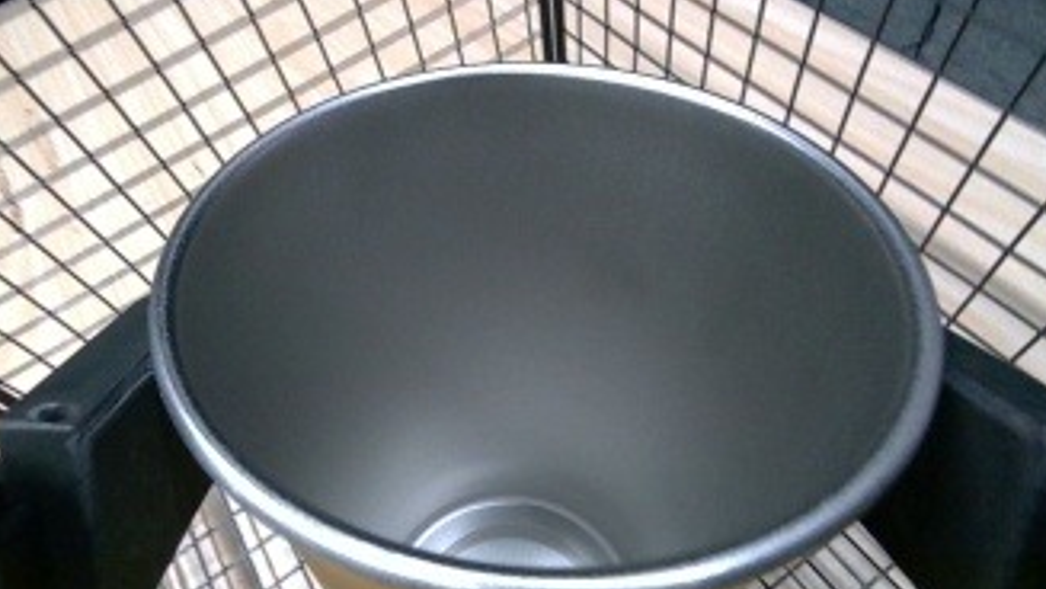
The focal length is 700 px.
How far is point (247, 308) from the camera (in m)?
0.09
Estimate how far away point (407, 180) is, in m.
0.10
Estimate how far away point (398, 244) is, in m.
0.11
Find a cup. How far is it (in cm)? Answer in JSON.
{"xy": [535, 312], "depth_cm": 12.5}
